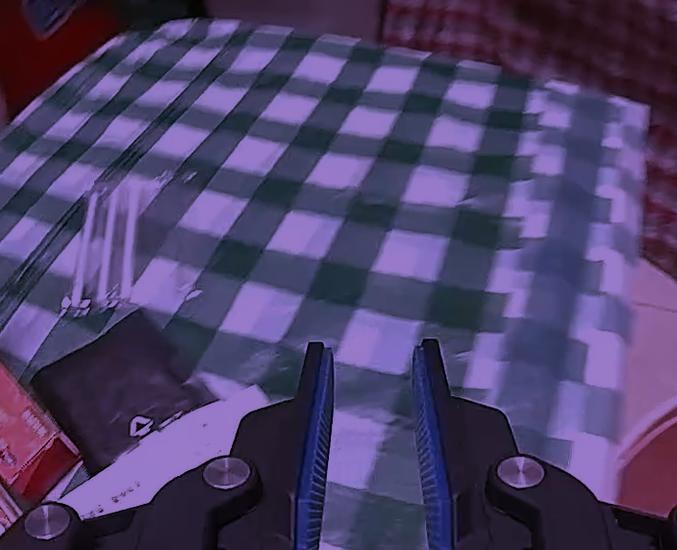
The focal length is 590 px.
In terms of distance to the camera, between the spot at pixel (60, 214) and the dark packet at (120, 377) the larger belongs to the spot at pixel (60, 214).
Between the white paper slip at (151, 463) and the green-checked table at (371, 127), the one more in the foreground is the white paper slip.
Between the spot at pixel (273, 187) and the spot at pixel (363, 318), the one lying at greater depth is the spot at pixel (273, 187).
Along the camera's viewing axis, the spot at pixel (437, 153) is 14.5 inches out.
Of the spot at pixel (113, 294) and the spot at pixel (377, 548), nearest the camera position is the spot at pixel (377, 548).
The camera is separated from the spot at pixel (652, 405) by 22.4 inches.
